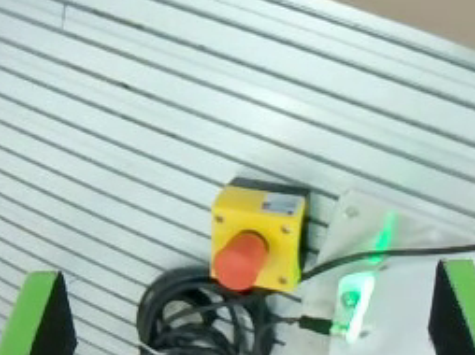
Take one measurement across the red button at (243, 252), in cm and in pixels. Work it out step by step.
True size ~ 4.7 cm
Opposite edges: (226, 285), (254, 234)
Apparent size = sqrt((254 - 226)**2 + (285 - 234)**2) = 58 px
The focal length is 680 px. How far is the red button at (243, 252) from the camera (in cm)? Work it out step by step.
Depth = focal length * true size / apparent size = 680 * 4.7 / 58 = 55.1 cm
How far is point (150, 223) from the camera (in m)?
0.661
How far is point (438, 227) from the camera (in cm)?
55.7
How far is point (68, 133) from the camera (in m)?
0.661
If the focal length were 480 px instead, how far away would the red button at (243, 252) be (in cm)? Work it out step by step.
Depth = focal length * true size / apparent size = 480 * 4.7 / 58 = 38.9 cm
